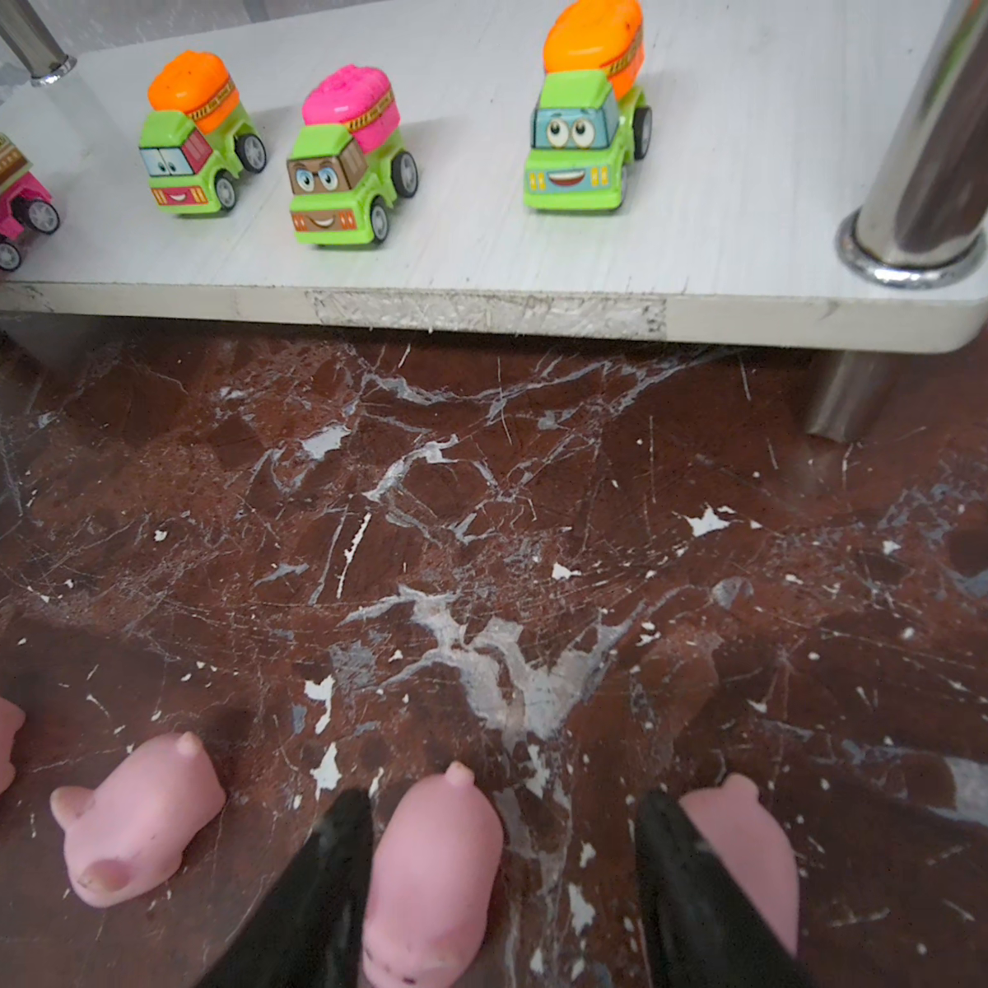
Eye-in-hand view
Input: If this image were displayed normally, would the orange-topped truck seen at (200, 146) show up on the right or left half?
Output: Left
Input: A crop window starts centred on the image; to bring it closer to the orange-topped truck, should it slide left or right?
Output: Left
